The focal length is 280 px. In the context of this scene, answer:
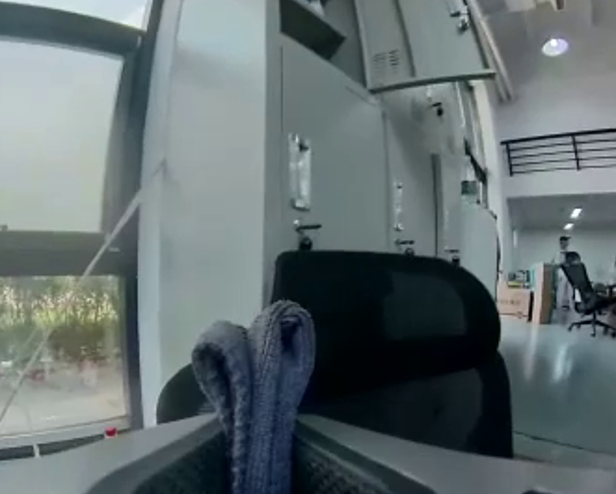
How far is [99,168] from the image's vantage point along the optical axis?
2.756 feet

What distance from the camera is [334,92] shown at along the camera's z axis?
49.0 cm

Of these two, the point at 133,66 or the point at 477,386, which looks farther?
the point at 133,66

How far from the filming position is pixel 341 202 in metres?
0.478

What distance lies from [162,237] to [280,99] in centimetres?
43.9

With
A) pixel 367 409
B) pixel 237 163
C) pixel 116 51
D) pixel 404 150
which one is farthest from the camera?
pixel 116 51

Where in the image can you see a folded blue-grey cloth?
[261, 403]

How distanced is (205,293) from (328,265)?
246mm

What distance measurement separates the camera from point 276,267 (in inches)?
11.86

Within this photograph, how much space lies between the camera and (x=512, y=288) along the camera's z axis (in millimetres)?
4332

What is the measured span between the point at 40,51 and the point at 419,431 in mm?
1517

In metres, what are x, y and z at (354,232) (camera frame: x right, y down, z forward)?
(0.081, -0.026, 0.502)

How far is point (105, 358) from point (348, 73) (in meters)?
1.161

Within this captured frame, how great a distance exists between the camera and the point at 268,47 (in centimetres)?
38.5

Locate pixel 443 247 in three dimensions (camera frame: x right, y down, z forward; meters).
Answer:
(0.416, -0.005, 0.857)

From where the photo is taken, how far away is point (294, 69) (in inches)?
16.54

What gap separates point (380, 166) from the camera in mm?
589

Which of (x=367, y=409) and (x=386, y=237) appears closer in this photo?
(x=367, y=409)
